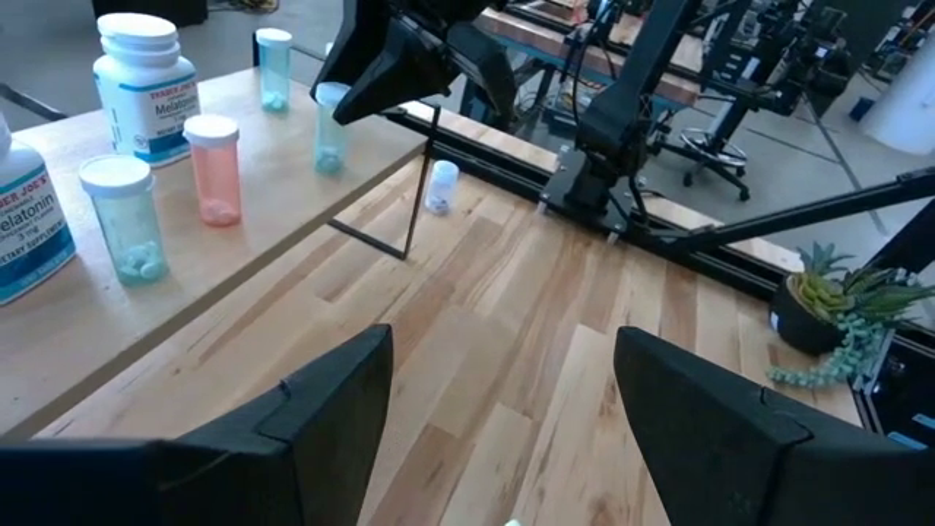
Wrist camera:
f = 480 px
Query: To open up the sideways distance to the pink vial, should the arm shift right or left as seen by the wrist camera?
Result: right
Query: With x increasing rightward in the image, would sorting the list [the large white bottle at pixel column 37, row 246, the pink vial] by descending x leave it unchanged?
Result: no
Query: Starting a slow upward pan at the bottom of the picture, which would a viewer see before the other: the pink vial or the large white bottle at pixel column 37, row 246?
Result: the large white bottle
